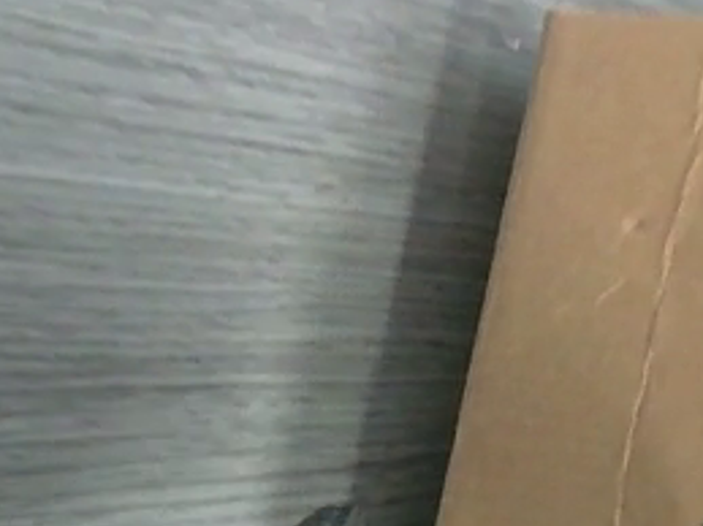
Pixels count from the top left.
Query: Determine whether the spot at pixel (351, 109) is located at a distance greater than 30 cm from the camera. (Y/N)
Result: N.
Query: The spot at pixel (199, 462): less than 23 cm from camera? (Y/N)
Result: Y.
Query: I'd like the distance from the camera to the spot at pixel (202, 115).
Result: About 18.0 cm.
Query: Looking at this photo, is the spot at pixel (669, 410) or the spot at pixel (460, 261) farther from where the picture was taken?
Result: The spot at pixel (460, 261).
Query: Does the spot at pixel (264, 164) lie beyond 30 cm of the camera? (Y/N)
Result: N.
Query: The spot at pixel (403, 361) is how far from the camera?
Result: About 20.1 cm.
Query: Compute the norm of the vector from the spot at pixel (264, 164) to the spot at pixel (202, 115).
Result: About 1.3 cm.
